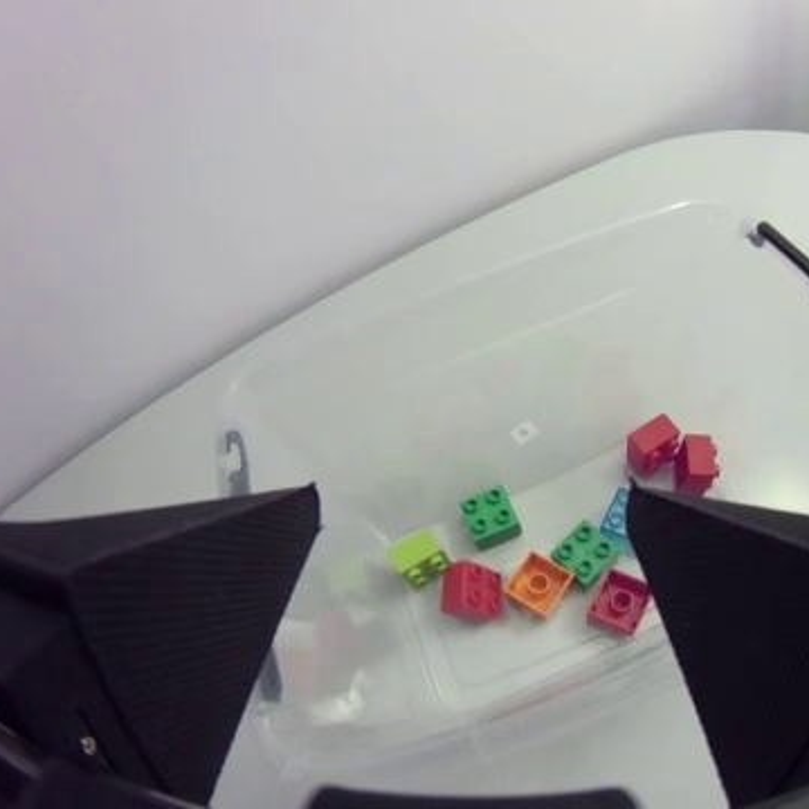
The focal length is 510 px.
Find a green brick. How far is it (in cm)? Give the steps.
Position in the image: (488, 517)
Opposite edges: (480, 492), (500, 542)
Size in pixels = sqrt((500 - 480)^2 + (542 - 492)^2) = 54 px
Physical size ≈ 3.6 cm
Distance from the camera = focal length * physical size / size in pixels = 510 * 3.6 / 54 = 34.0 cm
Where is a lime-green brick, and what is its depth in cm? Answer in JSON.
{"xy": [414, 553], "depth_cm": 29.8}
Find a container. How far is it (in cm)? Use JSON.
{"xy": [470, 389], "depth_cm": 27.3}
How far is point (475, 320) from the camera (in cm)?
24.8
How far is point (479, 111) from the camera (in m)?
0.498
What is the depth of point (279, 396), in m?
0.234
